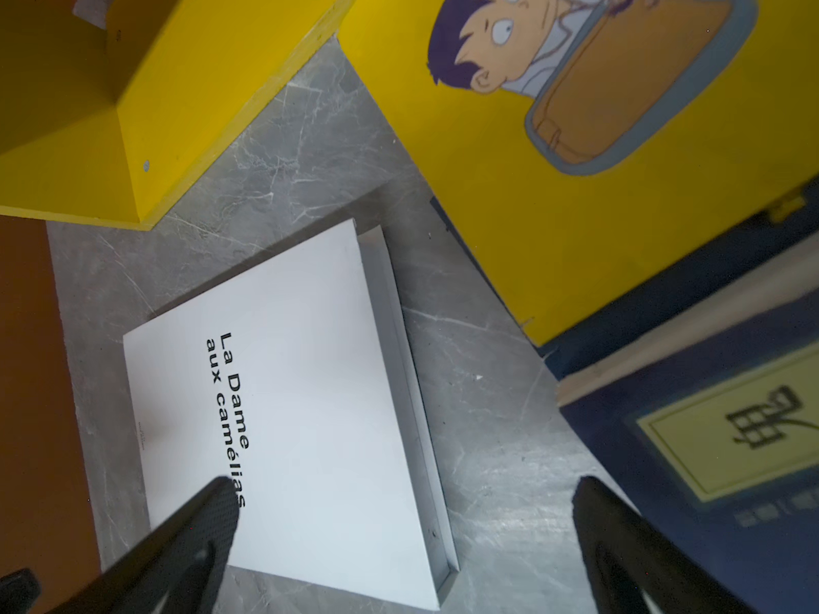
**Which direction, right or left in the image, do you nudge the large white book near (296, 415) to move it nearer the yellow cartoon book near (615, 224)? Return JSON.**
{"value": "right"}

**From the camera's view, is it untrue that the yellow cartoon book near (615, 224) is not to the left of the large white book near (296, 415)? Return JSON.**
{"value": "no"}

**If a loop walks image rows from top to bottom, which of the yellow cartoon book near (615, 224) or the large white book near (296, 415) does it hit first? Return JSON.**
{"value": "the yellow cartoon book"}

